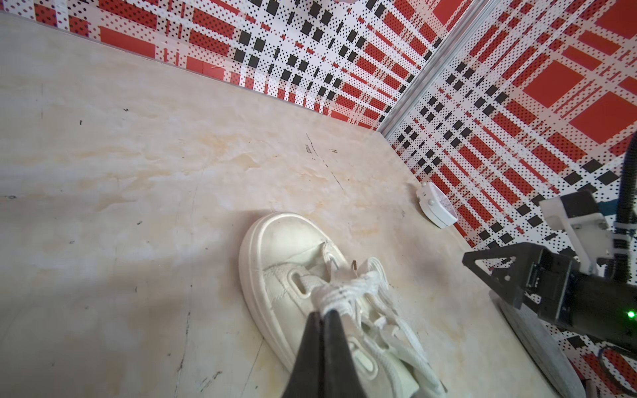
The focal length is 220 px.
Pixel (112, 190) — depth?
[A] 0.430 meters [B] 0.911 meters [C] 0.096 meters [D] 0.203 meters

[D]

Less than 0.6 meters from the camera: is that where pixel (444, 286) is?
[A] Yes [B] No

[A]

